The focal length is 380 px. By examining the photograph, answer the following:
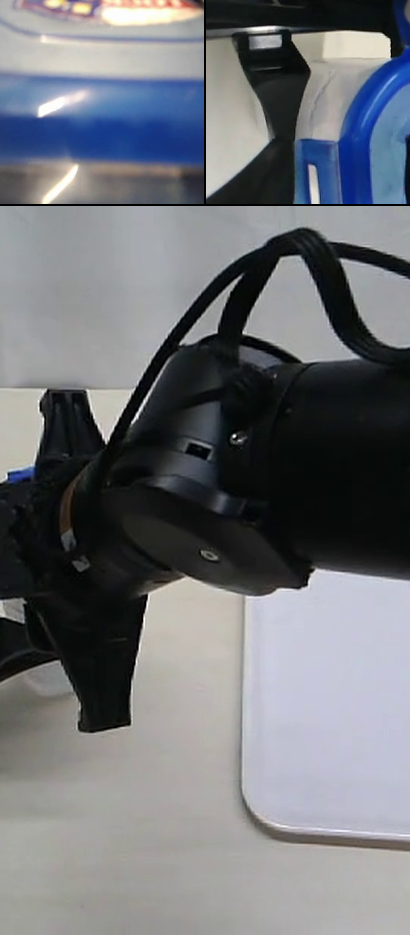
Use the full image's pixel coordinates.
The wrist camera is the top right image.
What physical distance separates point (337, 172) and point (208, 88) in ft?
0.450

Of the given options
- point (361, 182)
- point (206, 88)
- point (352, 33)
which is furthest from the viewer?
point (352, 33)

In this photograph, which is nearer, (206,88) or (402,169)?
(402,169)

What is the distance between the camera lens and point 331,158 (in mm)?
127

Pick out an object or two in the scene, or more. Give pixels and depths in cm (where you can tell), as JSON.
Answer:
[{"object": "blue lid", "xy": [383, 158], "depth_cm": 12.6}, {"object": "clear container", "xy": [322, 98]}]

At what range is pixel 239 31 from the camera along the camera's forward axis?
0.455ft

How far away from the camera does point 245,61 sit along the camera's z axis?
141 millimetres

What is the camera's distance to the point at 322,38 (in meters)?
0.275

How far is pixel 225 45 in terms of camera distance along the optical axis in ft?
0.793

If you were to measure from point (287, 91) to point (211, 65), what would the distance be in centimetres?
11.3

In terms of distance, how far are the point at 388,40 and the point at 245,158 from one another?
0.145 metres

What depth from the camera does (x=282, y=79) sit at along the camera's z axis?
5.47 inches

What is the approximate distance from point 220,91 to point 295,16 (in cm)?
11.7

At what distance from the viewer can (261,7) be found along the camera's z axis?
0.459ft

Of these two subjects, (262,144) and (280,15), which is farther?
(262,144)

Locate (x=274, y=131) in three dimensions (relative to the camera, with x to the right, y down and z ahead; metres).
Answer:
(-0.012, 0.011, 0.144)

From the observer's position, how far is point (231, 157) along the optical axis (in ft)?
0.832

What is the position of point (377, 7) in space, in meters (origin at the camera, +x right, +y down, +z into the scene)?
(0.025, -0.034, 0.134)
